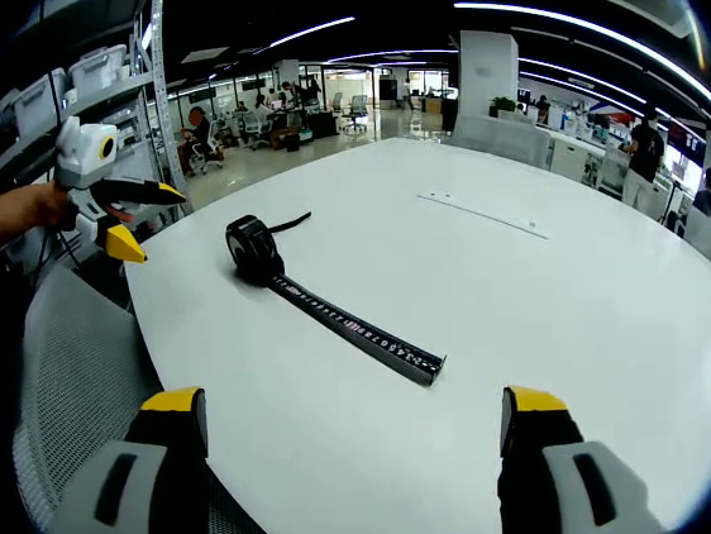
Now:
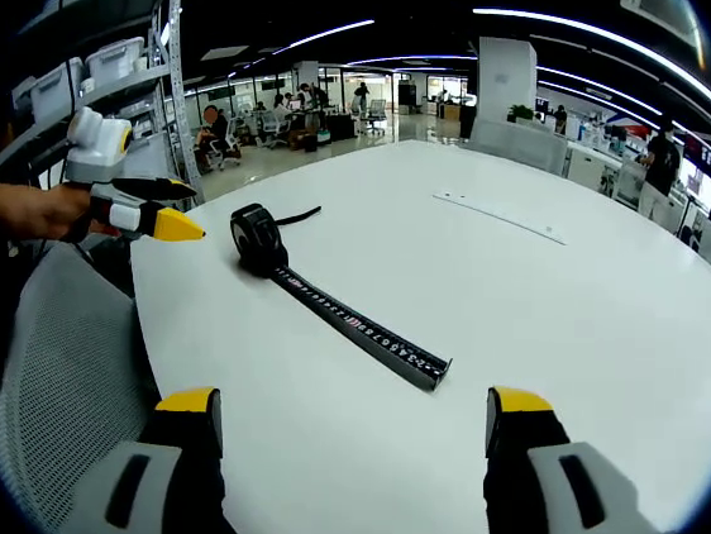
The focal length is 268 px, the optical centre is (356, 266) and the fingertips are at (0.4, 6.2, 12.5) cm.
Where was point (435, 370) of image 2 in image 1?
[432, 366]
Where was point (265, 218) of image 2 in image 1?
[260, 229]
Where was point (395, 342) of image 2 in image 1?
[393, 342]
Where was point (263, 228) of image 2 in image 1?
[259, 239]
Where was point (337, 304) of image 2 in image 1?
[335, 309]
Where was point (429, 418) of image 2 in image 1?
[426, 413]
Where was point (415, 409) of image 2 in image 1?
[412, 405]
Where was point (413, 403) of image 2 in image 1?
[410, 399]
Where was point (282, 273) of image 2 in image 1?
[280, 282]
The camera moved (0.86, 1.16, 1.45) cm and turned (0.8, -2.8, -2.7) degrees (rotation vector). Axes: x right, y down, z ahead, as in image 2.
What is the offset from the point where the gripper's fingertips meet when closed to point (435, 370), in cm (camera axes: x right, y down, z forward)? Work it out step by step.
Same point in image 1: (432, 366)
Lens distortion: small
Corrected for the turn = (432, 366) rotated by (-0.8, 2.8, 2.7) degrees = (442, 376)
Disparity in x = 442 - 435 = 7 px, too small to triangulate
Depth by eye ≈ 20.6 cm
Right of the camera ≈ 6.7 cm
Down from the camera ≈ 8.8 cm
Offset = (right, down, depth) - fingertips = (6.7, 8.8, 20.6) - (0.4, 6.2, 12.5) = (6.3, 2.6, 8.1) cm
Between the fingers? no
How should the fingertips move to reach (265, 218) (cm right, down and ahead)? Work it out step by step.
Same point in image 1: (260, 229)
Lens distortion: small
Corrected for the turn = (260, 229) rotated by (-0.8, 2.8, 2.7) degrees = (276, 229)
Disparity in x = 276 - 265 = 11 px
Pixels from centre = 276 - 356 = -80 px
Depth = (focal length * move right - pixels from centre * move ahead) / disparity = (268 * 0.86 - (-80) * 1.45) / 11 = (230.48 - (-116)) / 11 = 346.48 / 11 = 31.5 cm
Right of the camera ≈ -11.3 cm
Down from the camera ≈ -5.9 cm
Offset = (right, down, depth) - fingertips = (-11.3, -5.9, 31.5) - (0.4, 6.2, 12.5) = (-11.7, -12.1, 19.0) cm
Between the fingers? no
